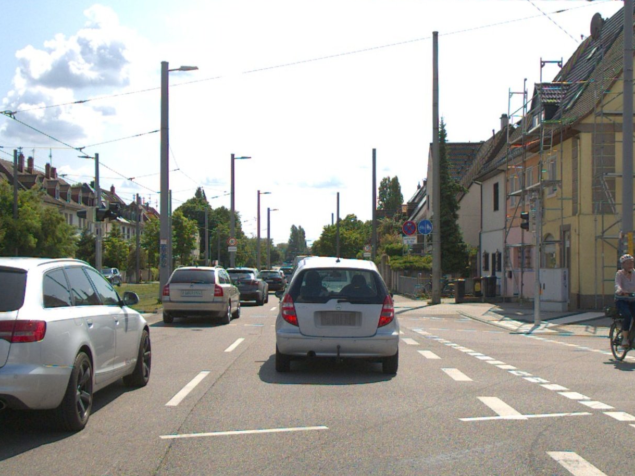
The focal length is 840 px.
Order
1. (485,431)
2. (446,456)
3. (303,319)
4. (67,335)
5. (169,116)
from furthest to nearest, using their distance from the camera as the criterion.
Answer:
(169,116) → (303,319) → (485,431) → (67,335) → (446,456)

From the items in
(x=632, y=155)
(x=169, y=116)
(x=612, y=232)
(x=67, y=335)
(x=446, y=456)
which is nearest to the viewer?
(x=446, y=456)

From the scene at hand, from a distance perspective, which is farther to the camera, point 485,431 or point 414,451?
point 485,431

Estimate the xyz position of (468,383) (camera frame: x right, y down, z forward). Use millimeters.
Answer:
(1900, 1755, 10560)

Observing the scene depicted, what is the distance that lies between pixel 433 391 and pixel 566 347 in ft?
24.4

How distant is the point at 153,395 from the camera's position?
30.3 ft

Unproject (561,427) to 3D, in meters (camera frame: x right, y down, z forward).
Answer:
(2.27, 1.67, 7.72)

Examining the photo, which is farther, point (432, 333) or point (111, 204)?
point (111, 204)

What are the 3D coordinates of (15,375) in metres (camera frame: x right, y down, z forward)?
(-2.18, 0.95, 6.09)

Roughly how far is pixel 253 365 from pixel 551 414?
5.06 meters

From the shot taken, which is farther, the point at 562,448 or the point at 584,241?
the point at 584,241

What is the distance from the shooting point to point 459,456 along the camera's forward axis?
6514 millimetres

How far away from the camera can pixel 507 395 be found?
9.64m

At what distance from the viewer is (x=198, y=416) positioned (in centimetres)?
795

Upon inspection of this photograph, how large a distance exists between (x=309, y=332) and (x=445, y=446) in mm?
4335

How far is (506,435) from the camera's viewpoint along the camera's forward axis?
7299mm

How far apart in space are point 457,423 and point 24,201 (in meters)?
69.7

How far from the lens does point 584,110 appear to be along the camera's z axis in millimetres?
30184

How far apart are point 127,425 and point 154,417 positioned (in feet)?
1.47

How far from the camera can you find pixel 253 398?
29.9 feet

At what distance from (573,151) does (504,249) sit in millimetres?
11638

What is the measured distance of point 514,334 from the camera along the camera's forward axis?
20.4 meters

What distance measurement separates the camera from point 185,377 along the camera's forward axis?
10.8 meters
